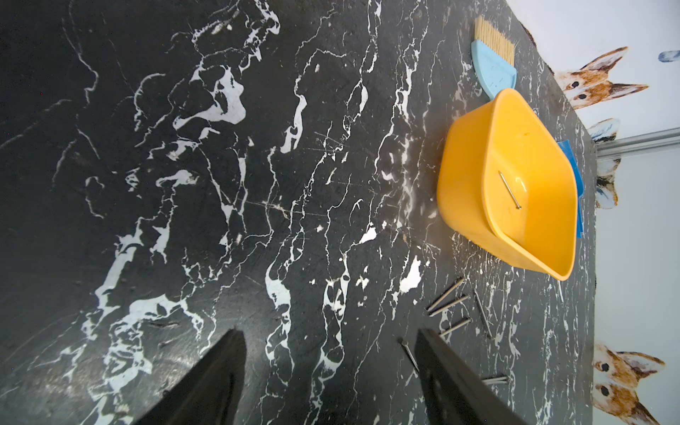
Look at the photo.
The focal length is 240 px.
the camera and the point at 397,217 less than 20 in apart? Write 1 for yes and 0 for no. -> 1
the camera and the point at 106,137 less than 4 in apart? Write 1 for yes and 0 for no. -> 0
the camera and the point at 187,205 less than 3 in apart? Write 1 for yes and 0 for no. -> 0
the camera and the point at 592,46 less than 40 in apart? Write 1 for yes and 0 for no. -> 1
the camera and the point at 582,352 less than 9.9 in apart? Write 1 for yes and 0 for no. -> 0
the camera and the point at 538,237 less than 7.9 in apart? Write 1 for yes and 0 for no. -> 0
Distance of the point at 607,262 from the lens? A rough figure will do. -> 23 in
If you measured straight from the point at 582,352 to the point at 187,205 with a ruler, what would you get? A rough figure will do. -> 30 in
